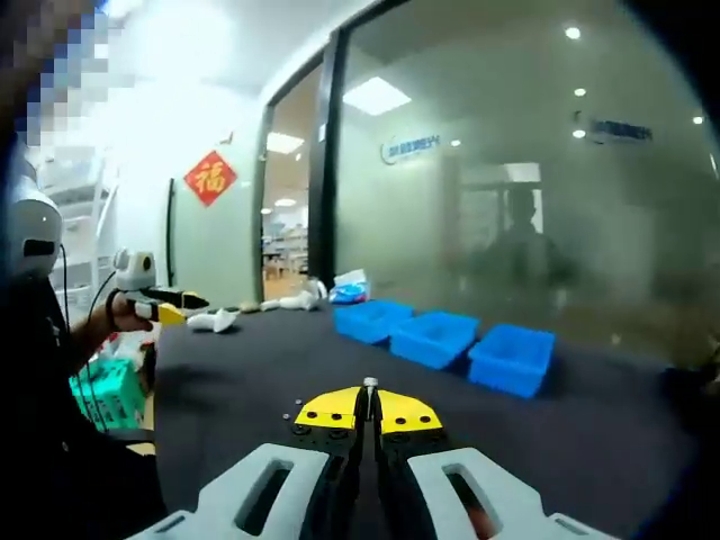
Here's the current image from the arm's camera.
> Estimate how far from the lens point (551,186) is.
41.4 centimetres
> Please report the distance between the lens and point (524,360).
36.0 centimetres
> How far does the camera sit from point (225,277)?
155.2 centimetres
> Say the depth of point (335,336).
51.6 centimetres
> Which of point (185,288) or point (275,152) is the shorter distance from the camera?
Point (185,288)
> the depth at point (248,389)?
28.6 centimetres
